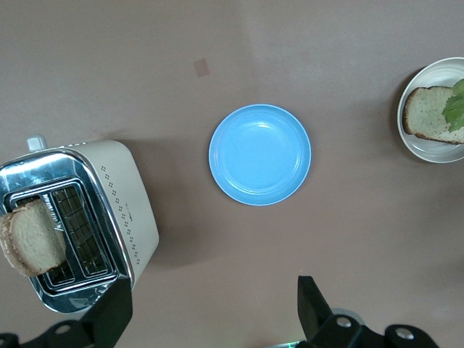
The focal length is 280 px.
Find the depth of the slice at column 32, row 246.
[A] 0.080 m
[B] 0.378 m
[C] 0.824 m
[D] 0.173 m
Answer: [B]
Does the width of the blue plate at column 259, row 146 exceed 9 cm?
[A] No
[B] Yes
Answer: [B]
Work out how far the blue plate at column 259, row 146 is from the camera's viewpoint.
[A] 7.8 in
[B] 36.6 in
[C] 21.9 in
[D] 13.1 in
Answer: [C]
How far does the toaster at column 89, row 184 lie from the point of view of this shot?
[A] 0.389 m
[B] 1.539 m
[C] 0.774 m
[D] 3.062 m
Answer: [A]
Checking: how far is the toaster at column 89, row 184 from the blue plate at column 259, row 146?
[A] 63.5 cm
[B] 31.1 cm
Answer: [B]
